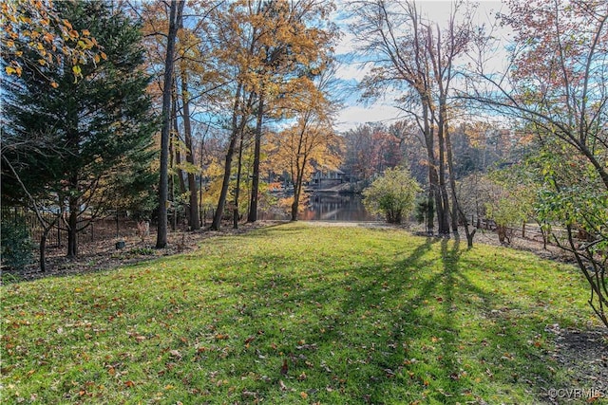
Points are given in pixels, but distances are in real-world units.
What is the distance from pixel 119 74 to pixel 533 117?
32.0 ft

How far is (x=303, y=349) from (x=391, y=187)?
54.2 ft

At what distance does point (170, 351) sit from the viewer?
12.3 ft

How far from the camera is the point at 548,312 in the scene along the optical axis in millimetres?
5156

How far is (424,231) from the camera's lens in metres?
15.4

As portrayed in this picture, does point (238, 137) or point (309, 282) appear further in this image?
point (238, 137)

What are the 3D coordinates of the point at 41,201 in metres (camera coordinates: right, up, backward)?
(-6.54, 0.02, -8.08)

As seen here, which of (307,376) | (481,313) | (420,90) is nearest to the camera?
(307,376)

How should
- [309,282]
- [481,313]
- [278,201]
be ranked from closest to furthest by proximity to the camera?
1. [481,313]
2. [309,282]
3. [278,201]

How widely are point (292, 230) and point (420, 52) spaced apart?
32.4 feet

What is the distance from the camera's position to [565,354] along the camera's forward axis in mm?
3932

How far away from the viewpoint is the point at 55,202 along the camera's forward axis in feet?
27.2

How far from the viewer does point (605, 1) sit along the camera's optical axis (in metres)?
3.99

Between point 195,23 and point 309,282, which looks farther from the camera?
point 195,23

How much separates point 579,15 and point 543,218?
3.52 m

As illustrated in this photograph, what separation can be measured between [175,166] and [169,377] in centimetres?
1096

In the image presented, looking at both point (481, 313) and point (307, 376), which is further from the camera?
point (481, 313)

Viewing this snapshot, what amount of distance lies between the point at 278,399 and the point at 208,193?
16390 mm

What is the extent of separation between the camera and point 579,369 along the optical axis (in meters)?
3.61

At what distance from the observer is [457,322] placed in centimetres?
480

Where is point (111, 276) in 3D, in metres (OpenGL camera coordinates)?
(-3.74, -1.44, -6.30)

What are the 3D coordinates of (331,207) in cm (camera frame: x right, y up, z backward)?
(375, -66, -4497)

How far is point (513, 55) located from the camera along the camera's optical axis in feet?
15.5
